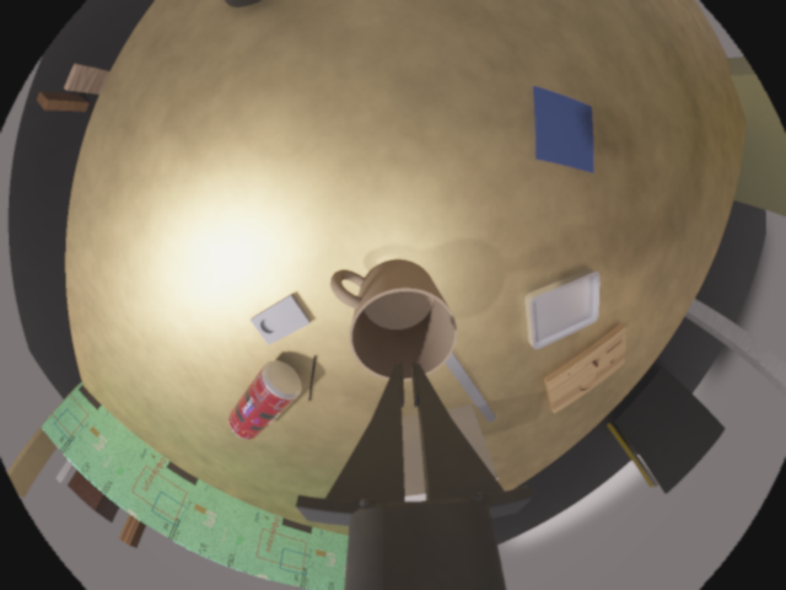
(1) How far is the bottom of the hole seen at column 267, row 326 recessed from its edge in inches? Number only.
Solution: 0.2
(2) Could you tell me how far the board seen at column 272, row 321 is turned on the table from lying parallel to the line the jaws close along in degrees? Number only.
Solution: 28
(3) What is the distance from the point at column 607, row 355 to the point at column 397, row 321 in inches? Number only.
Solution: 13.4
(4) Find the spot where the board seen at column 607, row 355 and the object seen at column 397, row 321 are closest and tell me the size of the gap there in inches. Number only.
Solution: 8.4
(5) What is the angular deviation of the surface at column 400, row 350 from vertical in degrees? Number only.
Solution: 1
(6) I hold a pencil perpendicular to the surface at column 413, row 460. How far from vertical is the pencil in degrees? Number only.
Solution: 90
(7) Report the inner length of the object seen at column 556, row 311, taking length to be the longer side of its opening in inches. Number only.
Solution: 4.0
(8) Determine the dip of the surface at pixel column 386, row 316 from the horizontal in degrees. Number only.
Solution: 0
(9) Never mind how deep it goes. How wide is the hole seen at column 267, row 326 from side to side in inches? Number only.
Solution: 0.7
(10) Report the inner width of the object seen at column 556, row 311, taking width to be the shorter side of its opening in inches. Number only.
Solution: 2.6
